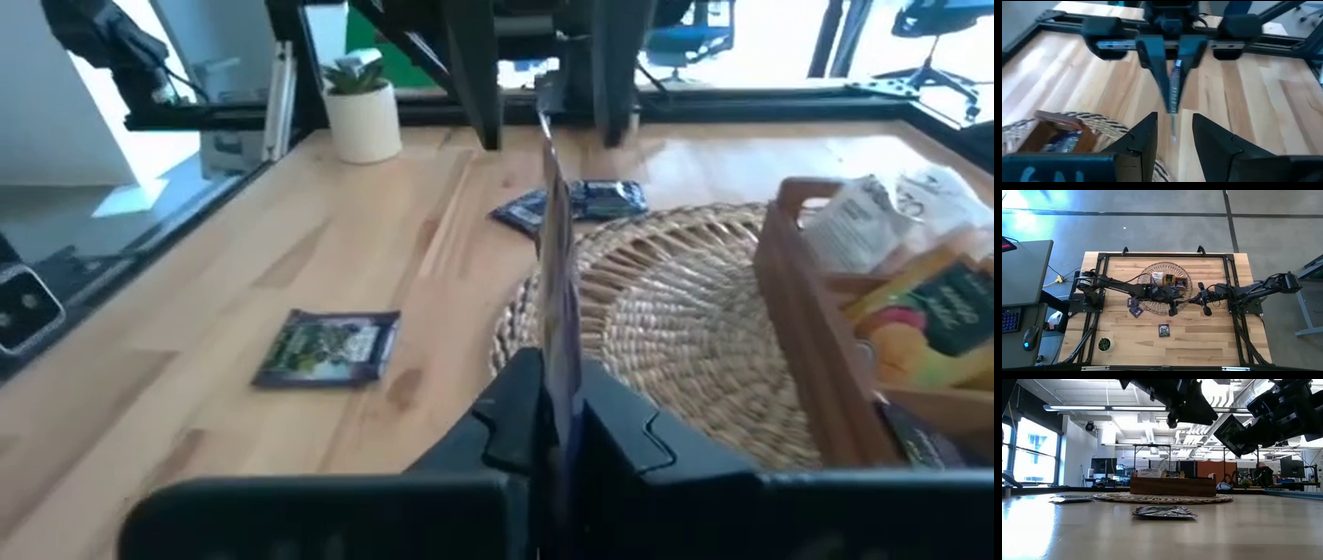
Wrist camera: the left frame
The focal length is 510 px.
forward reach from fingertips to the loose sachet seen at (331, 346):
7.2 inches
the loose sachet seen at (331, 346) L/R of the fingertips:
Left
